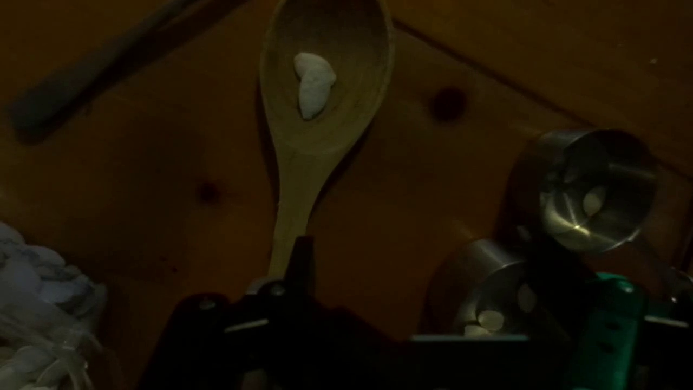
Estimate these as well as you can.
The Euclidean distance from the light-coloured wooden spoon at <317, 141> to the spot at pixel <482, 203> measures 3.7 inches.
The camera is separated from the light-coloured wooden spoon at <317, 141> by 6.9 inches.
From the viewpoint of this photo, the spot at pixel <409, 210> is 7.9 inches away.
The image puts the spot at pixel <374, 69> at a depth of 6.7 inches.
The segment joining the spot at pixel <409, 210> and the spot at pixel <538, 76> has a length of 3.6 inches.
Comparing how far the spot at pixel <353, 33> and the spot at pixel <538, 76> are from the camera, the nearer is the spot at pixel <353, 33>.
